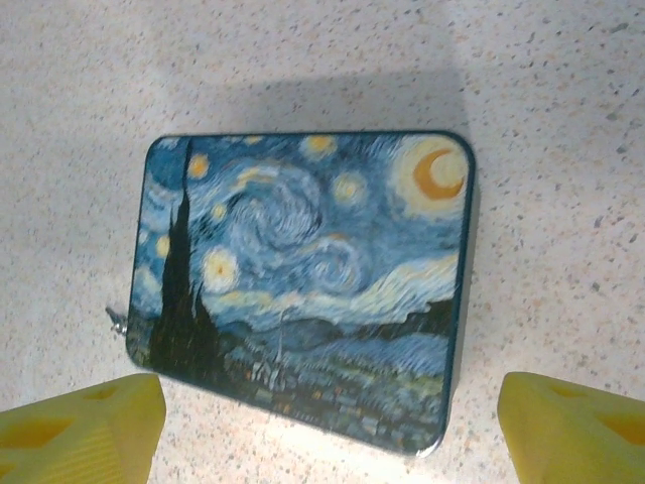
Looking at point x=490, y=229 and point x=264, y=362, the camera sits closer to point x=264, y=362.
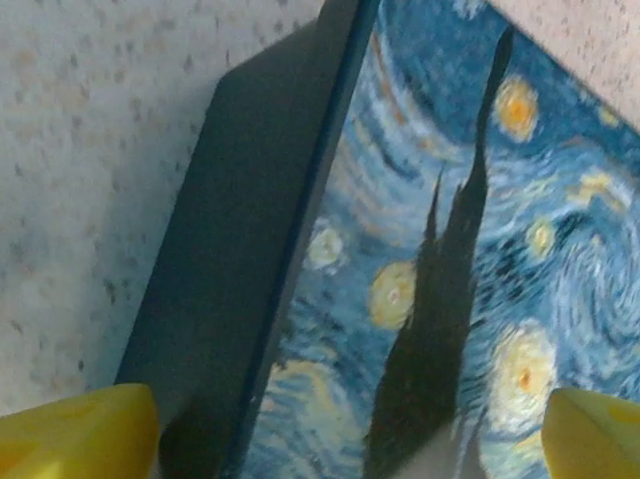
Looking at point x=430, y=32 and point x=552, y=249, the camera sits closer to point x=430, y=32.
